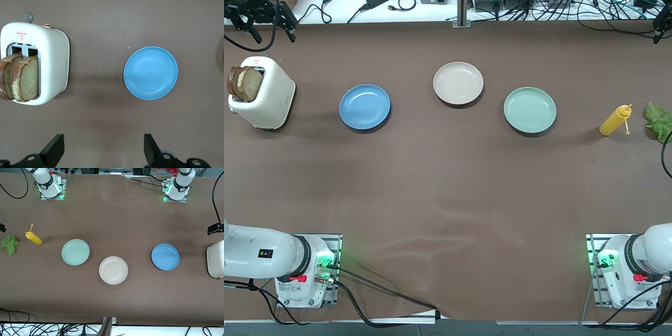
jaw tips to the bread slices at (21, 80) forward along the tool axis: 6 inches
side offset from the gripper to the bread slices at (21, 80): 8 inches to the left
